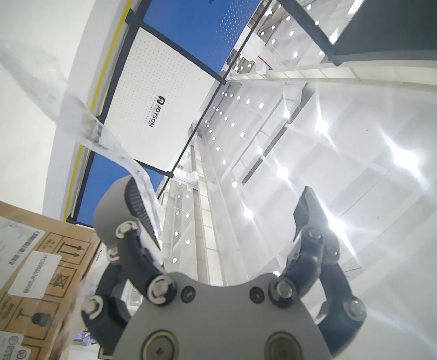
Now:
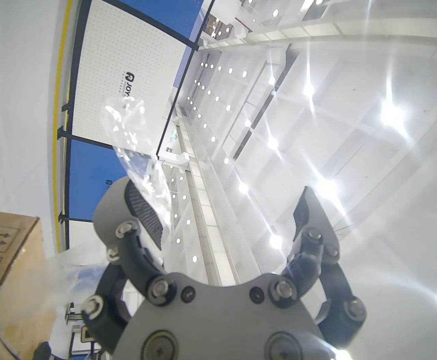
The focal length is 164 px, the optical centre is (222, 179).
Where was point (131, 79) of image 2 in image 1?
[161, 102]
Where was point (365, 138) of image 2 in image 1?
[376, 179]
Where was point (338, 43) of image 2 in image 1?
[354, 86]
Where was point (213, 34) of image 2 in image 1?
[236, 68]
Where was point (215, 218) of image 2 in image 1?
[217, 241]
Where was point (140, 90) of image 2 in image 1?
[168, 113]
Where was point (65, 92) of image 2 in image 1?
[100, 105]
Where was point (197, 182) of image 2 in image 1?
[203, 202]
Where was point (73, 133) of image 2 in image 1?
[99, 143]
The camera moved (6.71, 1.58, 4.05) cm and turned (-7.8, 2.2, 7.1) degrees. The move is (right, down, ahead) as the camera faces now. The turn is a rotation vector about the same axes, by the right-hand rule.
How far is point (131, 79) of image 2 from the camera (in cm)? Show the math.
Same point in image 1: (161, 102)
Lens distortion: too large to triangulate
Depth ≈ 175.9 cm
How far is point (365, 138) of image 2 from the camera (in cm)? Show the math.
Same point in image 1: (376, 179)
Lens distortion: too large to triangulate
Depth ≈ 516.7 cm
